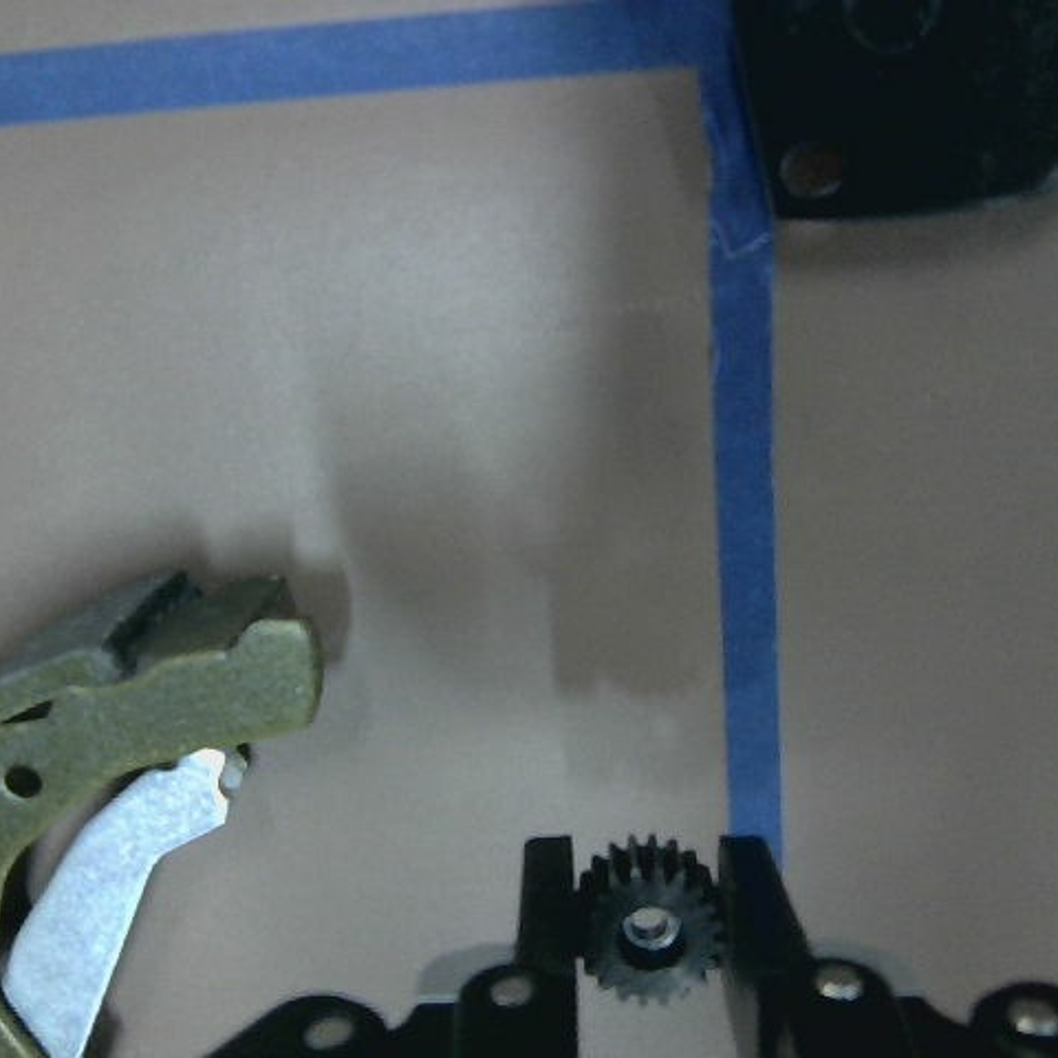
Input: Hey, how wide's the bearing gear (inches)? Reply in plain English.
Output: I'd put it at 0.7 inches.
Input: Quick one: depth of the bearing gear (inches)? Reply in plain English.
Output: The depth is 5.9 inches.
